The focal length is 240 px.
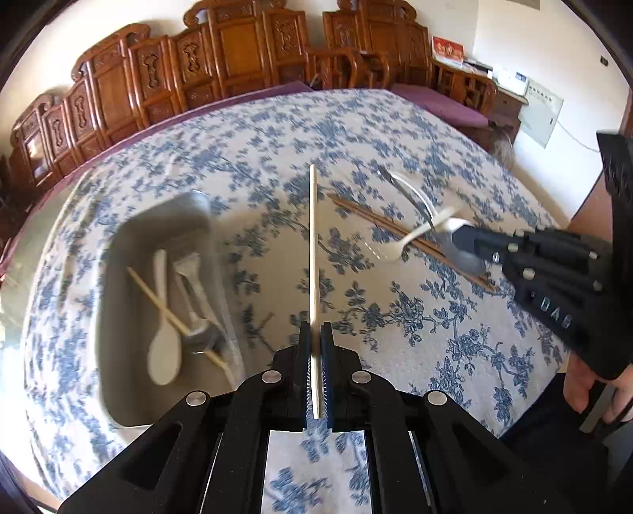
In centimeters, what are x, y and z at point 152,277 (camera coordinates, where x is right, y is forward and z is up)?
(-17.7, 22.2, -0.9)

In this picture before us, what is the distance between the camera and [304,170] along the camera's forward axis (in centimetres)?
31.8

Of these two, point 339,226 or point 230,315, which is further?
point 339,226

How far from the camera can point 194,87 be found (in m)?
0.840

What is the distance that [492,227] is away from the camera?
0.845ft

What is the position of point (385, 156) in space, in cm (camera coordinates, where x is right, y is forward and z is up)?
(11.0, 34.3, 17.7)

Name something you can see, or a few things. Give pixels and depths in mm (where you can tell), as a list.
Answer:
- pale chopstick (313,245)
- grey bin (118,316): 166 mm
- metal utensil (199,336): 164 mm
- white spoon (164,348): 165 mm

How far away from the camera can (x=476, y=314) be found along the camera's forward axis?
0.194 meters

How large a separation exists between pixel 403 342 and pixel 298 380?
5.23 inches

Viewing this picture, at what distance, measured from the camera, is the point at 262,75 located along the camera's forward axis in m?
0.914

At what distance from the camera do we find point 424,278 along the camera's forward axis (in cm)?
21.8

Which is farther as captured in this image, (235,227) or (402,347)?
(235,227)

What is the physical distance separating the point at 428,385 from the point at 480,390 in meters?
0.053

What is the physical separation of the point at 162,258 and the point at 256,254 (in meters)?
0.108

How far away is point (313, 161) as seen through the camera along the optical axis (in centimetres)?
33.2

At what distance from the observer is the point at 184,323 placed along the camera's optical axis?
0.637ft

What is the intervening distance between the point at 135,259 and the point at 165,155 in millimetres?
291

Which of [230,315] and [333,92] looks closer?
[230,315]
